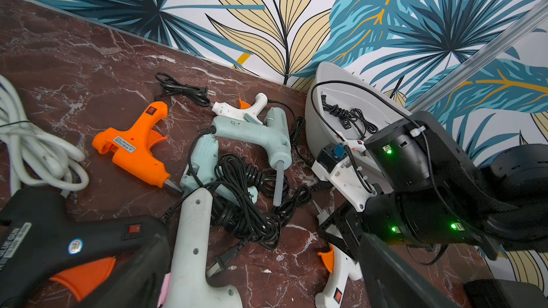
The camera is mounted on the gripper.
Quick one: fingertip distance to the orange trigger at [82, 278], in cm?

roughly 20.6 cm

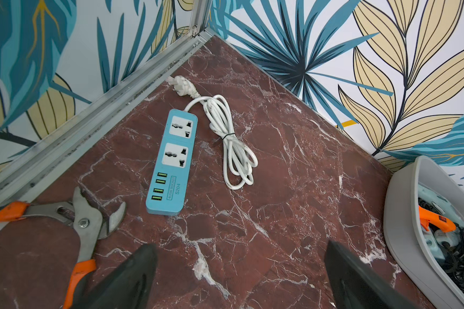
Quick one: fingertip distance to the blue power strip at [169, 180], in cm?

roughly 19.4 cm

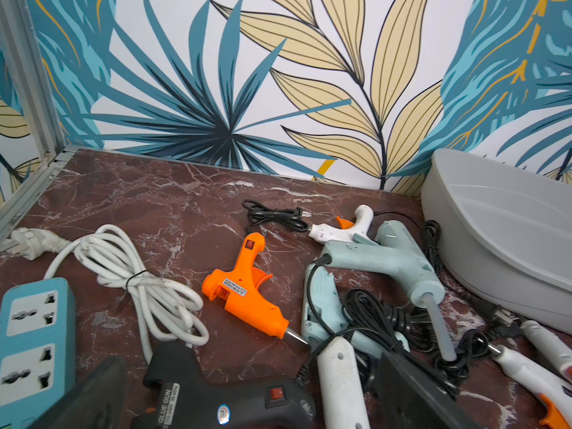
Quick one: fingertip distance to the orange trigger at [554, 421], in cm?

roughly 39.2 cm

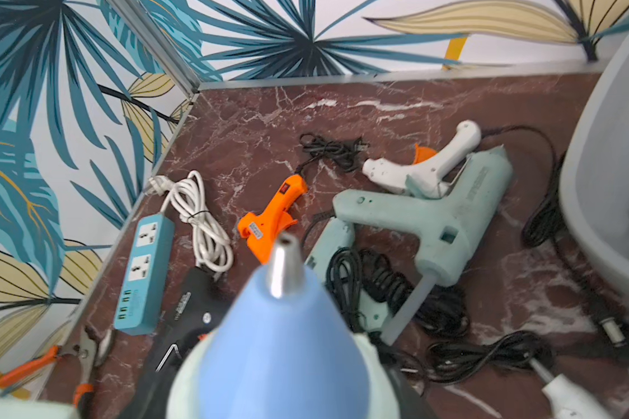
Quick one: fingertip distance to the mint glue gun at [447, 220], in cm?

roughly 31.1 cm

